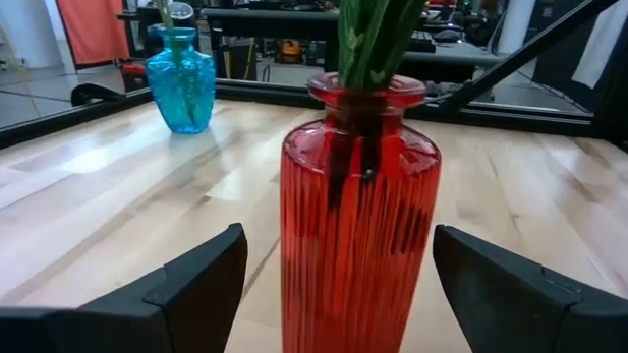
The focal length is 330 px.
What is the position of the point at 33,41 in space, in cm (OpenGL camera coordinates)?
(-400.8, 193.1, -466.4)

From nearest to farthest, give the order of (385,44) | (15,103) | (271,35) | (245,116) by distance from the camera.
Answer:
(385,44), (245,116), (271,35), (15,103)

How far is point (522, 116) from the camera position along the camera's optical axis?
0.50 meters

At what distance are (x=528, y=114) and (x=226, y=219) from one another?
0.49 m

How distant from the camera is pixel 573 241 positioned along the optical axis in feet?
0.83

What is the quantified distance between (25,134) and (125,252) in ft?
0.99

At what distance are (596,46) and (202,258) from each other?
449.1 cm

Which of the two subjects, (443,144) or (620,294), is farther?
(443,144)

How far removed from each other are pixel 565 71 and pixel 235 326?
4517mm

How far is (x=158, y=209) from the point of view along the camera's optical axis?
0.897ft

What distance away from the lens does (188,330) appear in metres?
0.07

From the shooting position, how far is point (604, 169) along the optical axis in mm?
382

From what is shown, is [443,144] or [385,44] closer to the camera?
[385,44]

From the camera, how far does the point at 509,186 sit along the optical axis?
1.094 feet

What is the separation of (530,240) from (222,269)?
25.7 centimetres

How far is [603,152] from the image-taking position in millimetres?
430

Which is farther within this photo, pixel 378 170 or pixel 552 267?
pixel 552 267

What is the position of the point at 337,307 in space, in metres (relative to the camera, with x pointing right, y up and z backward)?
(0.008, -0.045, -0.111)

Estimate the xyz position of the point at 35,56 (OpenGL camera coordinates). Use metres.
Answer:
(-4.054, 1.746, -4.747)

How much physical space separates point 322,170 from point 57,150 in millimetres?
412

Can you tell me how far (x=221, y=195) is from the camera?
296mm

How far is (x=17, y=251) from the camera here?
219 mm

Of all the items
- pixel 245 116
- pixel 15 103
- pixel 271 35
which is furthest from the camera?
pixel 15 103
